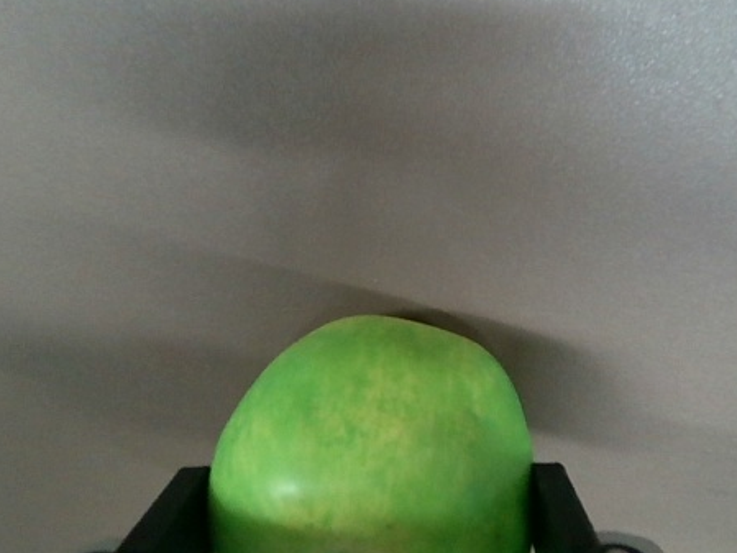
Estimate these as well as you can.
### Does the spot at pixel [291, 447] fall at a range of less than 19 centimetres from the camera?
yes

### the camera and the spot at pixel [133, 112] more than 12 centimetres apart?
yes

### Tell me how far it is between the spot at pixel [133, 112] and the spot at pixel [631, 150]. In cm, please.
13 centimetres

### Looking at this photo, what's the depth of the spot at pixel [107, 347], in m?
0.20 metres

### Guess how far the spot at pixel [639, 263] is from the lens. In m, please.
0.16 metres

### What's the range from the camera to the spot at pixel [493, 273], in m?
0.17 metres

